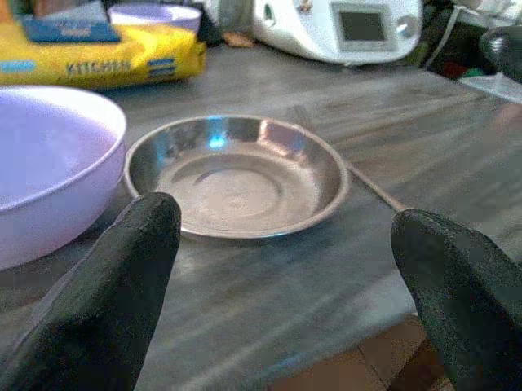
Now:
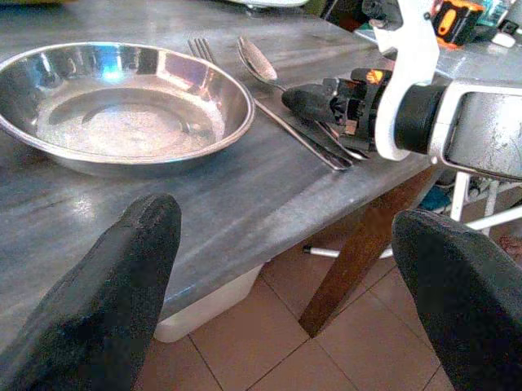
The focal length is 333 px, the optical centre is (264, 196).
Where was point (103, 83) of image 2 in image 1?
[211, 150]
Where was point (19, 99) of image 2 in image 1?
[147, 170]
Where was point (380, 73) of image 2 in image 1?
moved
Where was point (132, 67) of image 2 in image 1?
[236, 135]
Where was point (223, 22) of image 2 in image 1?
[320, 82]
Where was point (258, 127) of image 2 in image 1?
[352, 193]
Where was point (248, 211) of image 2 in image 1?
[338, 287]
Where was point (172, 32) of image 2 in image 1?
[273, 95]
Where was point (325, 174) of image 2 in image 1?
hidden
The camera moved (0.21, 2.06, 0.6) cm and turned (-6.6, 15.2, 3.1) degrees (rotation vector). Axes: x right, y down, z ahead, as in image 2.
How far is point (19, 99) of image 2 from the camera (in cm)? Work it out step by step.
In image 1: (147, 170)
Lens distortion: small
Corrected for the turn = (147, 170) rotated by (6.6, -15.2, -3.1) degrees = (29, 134)
Shift in y = 134 - 99 = 35 px
Pixels from centre = 134 - 196 = -62 px
Depth = (focal length * move down - pixels from centre * move ahead) / shift = (333 * 2.06 - (-62) * 0.6) / 35 = (685.98 - (-37.2)) / 35 = 723.18 / 35 = 20.7 cm
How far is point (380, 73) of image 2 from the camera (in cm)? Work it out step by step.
In image 1: it moved, so can't triangulate
Depth by eye ~ 23.9 cm
